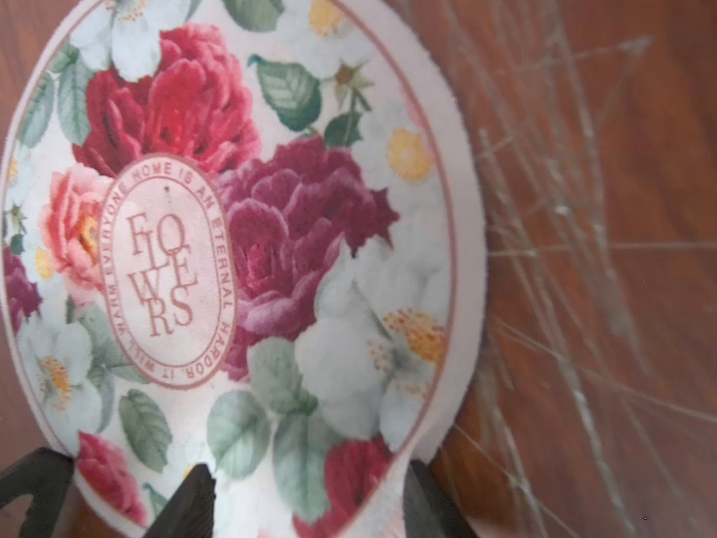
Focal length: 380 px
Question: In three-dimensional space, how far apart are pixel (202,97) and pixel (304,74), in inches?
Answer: 1.3in

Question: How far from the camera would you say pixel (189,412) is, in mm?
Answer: 116mm

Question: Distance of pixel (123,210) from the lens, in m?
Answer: 0.118m

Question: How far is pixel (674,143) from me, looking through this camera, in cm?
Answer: 8.0cm

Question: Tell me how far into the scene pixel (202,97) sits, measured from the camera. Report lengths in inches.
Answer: 4.2in

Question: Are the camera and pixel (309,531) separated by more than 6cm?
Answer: yes

